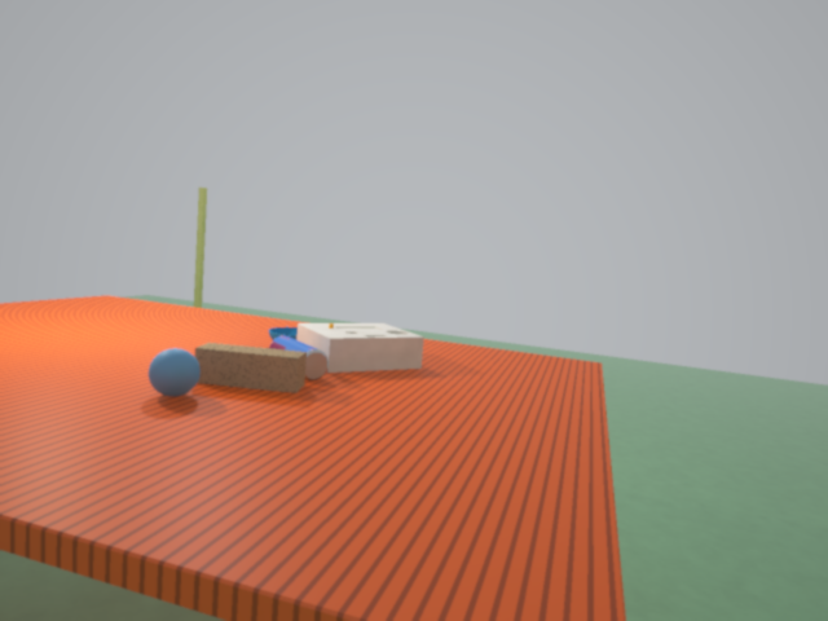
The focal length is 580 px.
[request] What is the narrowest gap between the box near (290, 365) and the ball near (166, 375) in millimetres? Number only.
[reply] 42
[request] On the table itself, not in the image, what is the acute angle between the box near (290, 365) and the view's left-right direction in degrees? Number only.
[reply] 4
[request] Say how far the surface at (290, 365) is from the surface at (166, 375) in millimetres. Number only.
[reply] 175
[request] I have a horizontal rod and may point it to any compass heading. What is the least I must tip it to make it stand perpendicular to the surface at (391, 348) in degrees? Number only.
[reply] 0
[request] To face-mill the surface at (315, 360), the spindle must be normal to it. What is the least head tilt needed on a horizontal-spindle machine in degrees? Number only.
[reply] 1
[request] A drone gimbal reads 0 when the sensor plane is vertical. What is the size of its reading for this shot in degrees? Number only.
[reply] 7
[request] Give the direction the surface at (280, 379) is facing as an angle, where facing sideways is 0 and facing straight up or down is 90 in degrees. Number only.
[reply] 0
